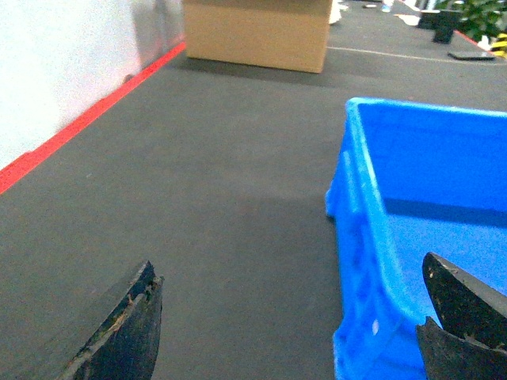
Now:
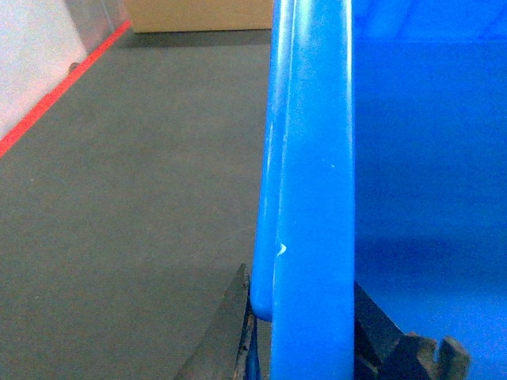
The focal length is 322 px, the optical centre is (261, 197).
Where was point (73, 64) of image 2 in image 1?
[128, 75]
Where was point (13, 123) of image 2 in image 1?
[70, 120]
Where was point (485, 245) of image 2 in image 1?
out of view
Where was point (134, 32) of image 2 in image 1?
[186, 56]
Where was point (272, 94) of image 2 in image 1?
moved
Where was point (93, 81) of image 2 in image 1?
[148, 94]
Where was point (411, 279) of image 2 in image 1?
out of view
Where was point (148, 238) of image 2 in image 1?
[208, 248]
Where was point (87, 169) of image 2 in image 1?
[144, 173]
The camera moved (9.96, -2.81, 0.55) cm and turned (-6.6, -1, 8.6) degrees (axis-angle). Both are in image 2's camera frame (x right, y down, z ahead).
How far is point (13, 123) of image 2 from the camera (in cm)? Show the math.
In image 1: (70, 120)
Lens distortion: small
With the camera's turn undone = (70, 120) rotated by (6.6, 1, -8.6) degrees = (60, 111)
Shift in x = 60 − 13 = 47 px
Pixels from centre = 60 − 261 = -201 px
Depth = (focal length × move right − pixels from centre × move ahead) ÷ shift = (322 × 9.96 − (-201) × 0.55) ÷ 47 = (3207.12 − (-110.55)) ÷ 47 = 3317.67 ÷ 47 = 70.6 cm
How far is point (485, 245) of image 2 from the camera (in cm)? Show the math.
In image 1: out of view, so can't triangulate
Depth ≈ 22.4 cm
